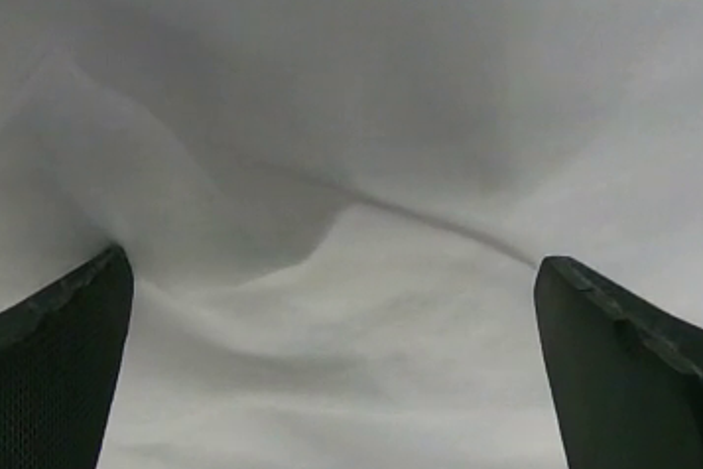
Q1. What's the horizontal offset of the white cloth seen at (351, 4) from the tool tip in this view? Give it in inches.
A1. right 0.1 in

Q2. How far does the TCP still need to travel forward to reach the level of the white cloth seen at (351, 4)? Give it in inches.
A2. 0.9 in

